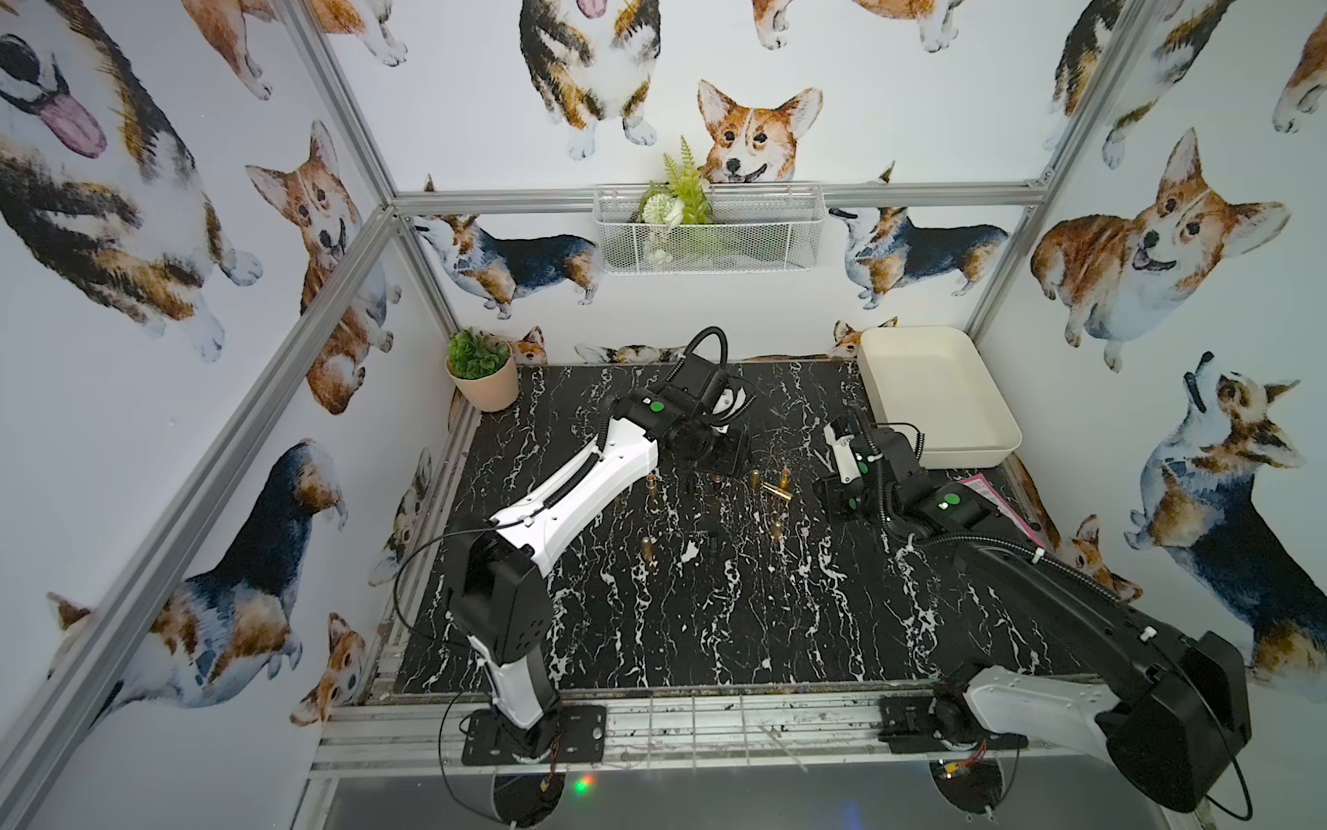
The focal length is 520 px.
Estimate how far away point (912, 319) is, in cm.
120.0
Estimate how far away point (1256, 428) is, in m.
0.629
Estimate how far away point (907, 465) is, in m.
0.606
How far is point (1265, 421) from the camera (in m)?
0.617
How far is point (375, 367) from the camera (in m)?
0.866
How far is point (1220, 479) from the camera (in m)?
0.670
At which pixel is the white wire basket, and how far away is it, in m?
(657, 227), 0.859 m
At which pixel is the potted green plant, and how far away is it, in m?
(483, 365), 1.051 m
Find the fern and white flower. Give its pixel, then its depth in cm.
(675, 207), 82.9 cm
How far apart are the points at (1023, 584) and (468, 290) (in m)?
1.092
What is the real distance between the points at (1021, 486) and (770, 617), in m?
0.620
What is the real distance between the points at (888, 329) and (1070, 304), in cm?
36.0
